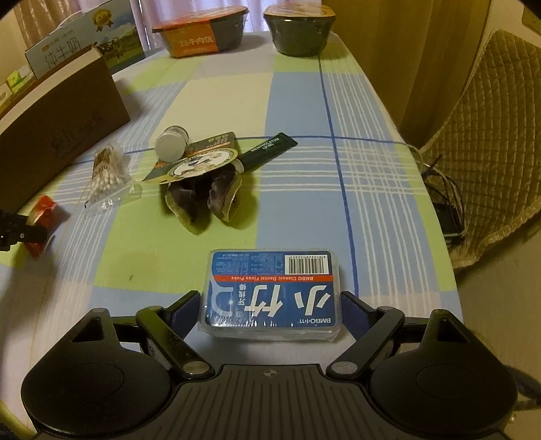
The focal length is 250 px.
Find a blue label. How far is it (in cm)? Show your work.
Location: (254, 289)
Opposite edges: (208, 289), (333, 290)
Size in the image = √((333 - 208)² + (290 - 289)²) = 125 px
Physical size ≈ 6.7 cm
Depth = focal length · physical size / size in the image = 250 · 6.7 / 125 = 13.4 cm
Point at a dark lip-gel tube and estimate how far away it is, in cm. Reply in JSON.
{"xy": [273, 147], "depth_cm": 25.2}
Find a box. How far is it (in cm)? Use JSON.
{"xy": [74, 106], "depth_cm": 23.0}
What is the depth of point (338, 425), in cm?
3.8
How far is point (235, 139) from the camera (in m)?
0.263
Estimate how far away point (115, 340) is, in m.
0.062
